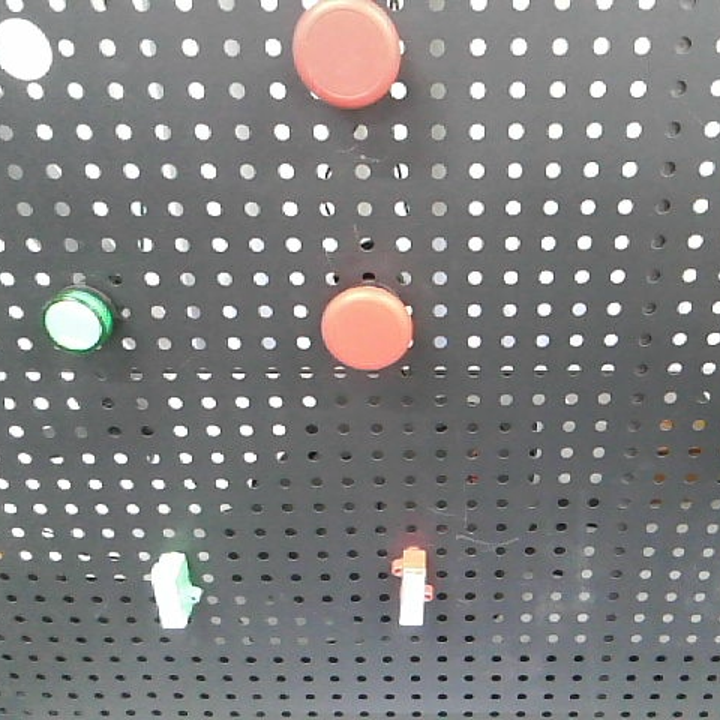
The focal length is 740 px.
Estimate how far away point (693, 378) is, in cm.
35.2
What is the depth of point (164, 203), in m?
0.313
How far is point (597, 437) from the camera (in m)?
0.364
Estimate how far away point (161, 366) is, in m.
0.345
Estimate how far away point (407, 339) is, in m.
0.316
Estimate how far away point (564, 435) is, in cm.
36.4
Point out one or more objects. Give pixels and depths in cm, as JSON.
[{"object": "green round push button", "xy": [78, 320], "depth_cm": 32.1}, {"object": "black perforated pegboard panel", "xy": [351, 359], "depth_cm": 31.9}]
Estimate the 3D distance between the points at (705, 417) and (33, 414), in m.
0.327
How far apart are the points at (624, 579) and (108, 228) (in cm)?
31.5
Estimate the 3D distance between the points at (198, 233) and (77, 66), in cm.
7.6
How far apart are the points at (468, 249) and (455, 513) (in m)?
0.144
